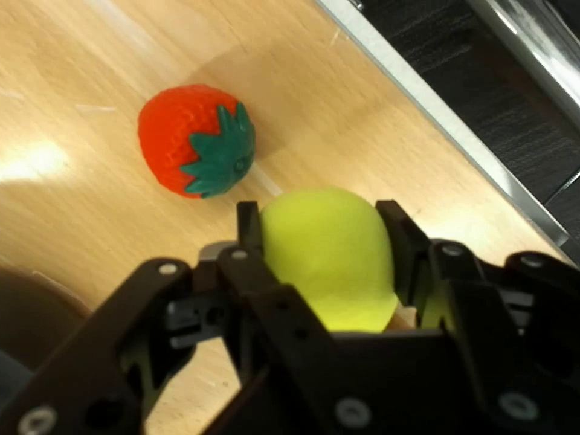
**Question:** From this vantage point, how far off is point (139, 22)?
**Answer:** About 18.1 cm.

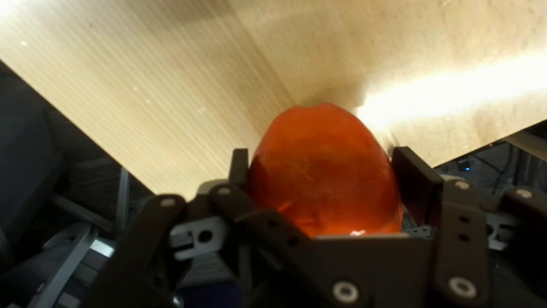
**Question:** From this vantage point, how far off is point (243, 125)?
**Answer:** About 20.1 cm.

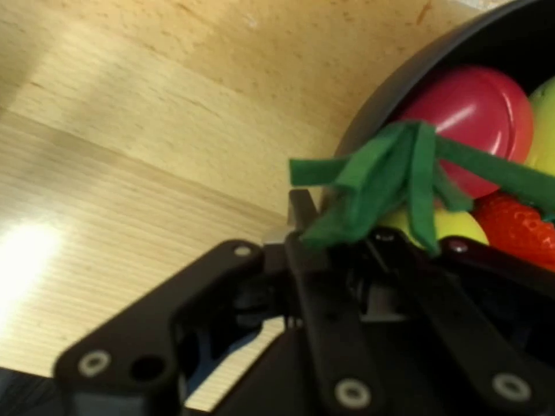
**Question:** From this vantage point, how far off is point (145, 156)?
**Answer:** About 16.9 cm.

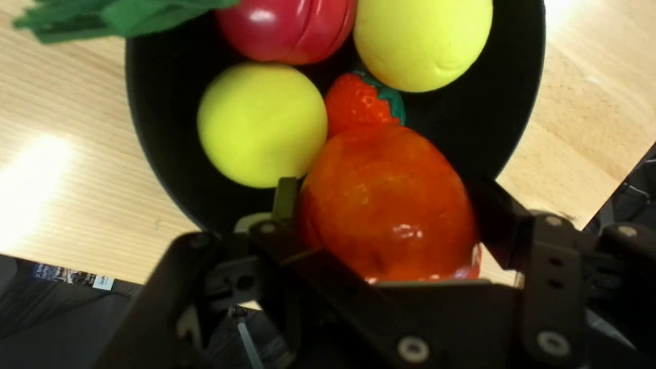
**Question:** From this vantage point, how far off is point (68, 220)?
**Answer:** About 19.6 cm.

